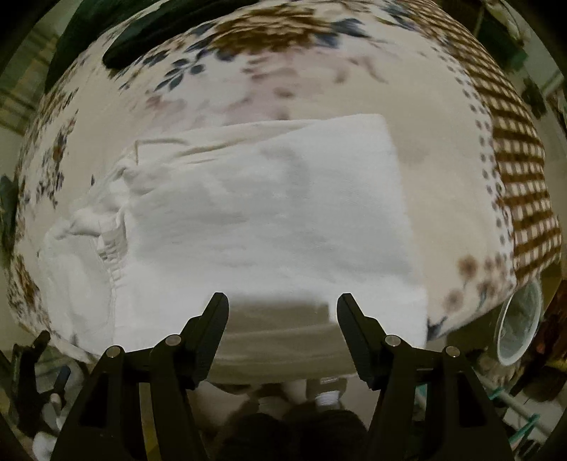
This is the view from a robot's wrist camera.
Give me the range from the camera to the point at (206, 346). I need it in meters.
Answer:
about 0.078 meters
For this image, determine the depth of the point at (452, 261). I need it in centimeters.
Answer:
about 21.3 centimeters
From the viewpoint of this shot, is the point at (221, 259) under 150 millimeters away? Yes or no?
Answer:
no
